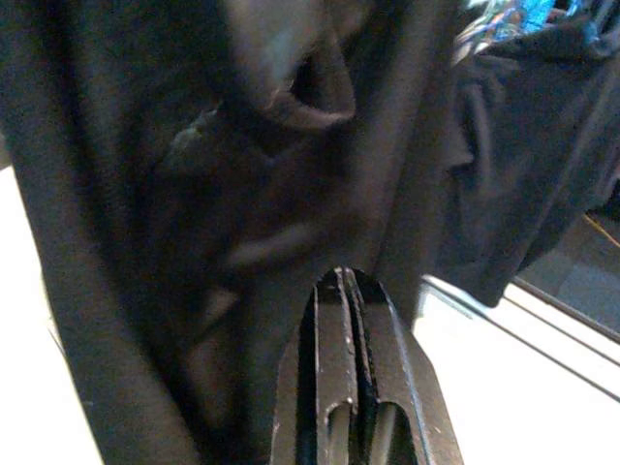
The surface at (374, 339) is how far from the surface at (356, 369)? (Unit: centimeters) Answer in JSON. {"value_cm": 0.8}
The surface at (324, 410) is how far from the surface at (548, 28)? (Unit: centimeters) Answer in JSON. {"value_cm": 84.3}
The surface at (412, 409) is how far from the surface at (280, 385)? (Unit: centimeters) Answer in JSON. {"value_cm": 2.3}
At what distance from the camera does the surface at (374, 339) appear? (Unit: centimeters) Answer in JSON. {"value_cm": 7.5}
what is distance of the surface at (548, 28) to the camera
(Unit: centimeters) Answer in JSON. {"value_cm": 68.3}
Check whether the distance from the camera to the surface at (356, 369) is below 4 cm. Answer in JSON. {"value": false}
